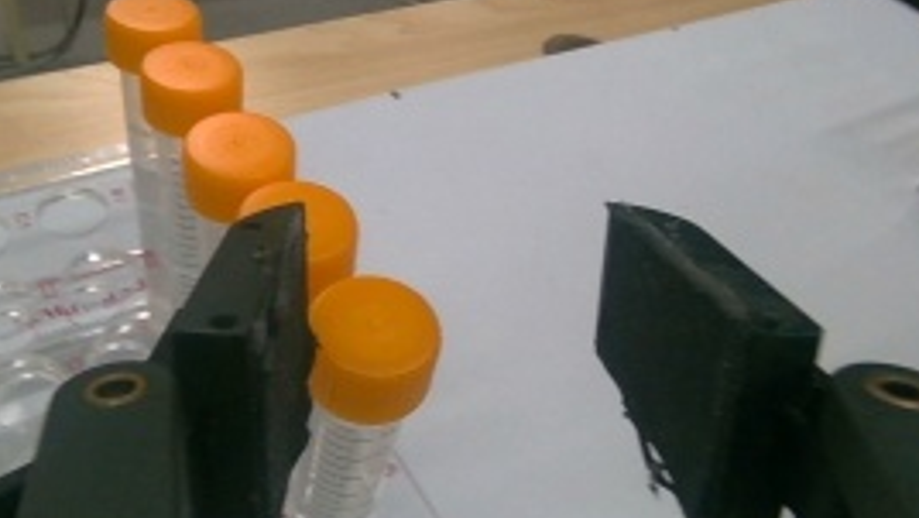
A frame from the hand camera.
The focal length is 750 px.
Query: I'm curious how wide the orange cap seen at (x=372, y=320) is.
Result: 1.8 cm
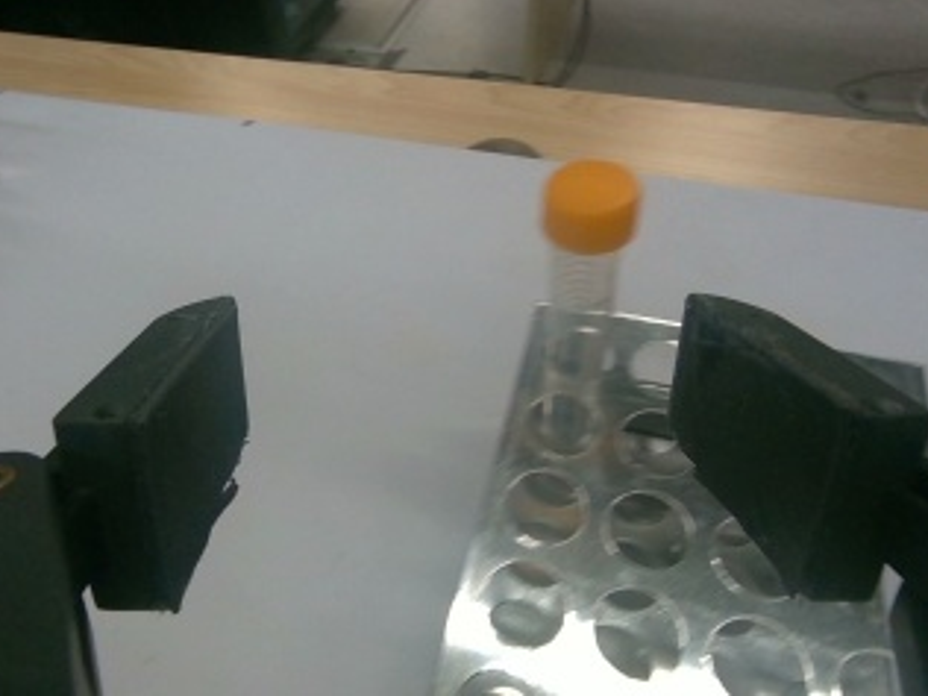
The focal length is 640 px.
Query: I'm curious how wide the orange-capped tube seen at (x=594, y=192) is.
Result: 1.8 cm
